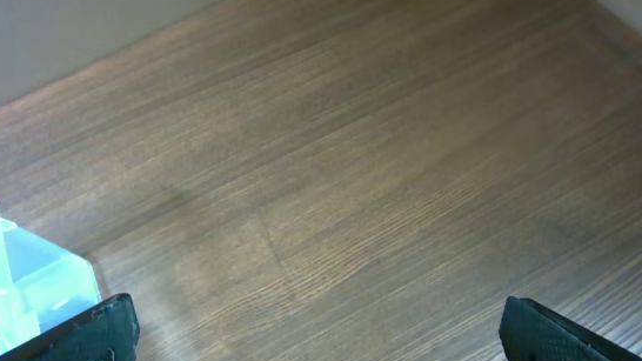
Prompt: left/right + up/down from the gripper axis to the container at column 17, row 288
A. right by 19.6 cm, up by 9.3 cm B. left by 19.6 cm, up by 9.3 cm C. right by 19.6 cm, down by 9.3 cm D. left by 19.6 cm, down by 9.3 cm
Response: D.

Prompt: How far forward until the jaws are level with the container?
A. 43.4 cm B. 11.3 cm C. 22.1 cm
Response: B.

